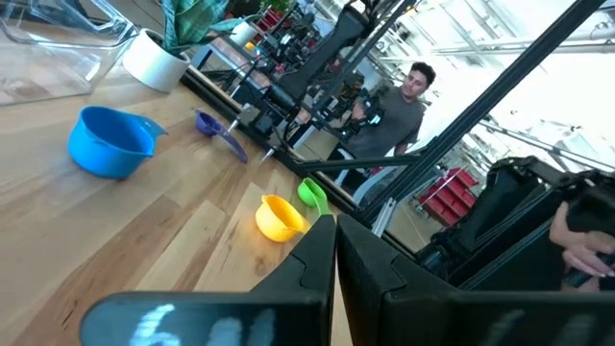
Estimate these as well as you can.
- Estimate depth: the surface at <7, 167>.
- Roughly 263 mm
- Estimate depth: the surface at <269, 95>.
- Roughly 733 mm
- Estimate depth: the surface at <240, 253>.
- Roughly 396 mm
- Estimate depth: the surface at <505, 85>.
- Roughly 707 mm
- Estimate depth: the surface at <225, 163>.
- Roughly 560 mm
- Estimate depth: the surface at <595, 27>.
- Roughly 2716 mm
